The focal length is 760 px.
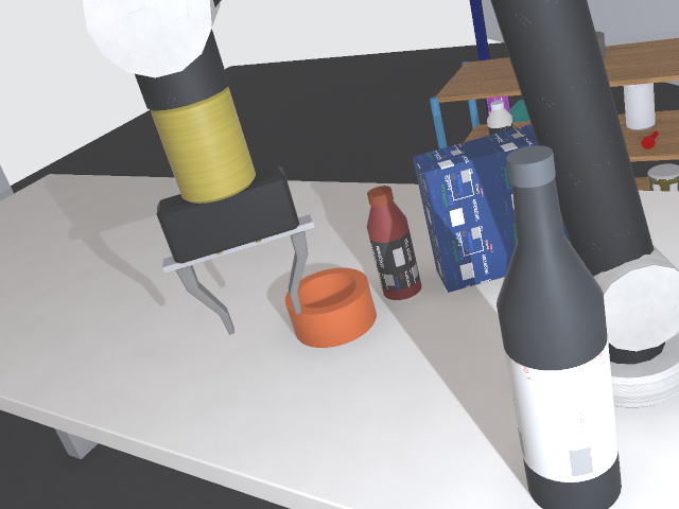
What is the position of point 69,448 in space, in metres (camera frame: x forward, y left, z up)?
(2.365, 0.835, -0.599)

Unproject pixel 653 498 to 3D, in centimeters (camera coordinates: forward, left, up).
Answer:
(61.1, -25.0, -19.5)

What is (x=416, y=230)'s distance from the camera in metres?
1.117

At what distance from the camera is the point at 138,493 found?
216.9 centimetres

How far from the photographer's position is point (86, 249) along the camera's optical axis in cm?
135.9

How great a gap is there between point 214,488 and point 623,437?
5.348 feet

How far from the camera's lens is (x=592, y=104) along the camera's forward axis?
58.7 cm

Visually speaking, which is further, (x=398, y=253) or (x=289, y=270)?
(x=289, y=270)

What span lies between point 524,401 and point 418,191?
2.271ft

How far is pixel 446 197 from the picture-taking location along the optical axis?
2.924 ft

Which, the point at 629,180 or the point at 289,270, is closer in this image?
the point at 629,180

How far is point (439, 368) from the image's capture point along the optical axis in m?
0.822

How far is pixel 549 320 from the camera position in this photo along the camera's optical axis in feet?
1.729

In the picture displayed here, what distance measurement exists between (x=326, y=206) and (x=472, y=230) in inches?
15.92

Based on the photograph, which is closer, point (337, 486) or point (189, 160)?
point (189, 160)

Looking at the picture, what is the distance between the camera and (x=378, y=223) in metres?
0.918

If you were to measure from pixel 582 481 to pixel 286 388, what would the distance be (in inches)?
14.28
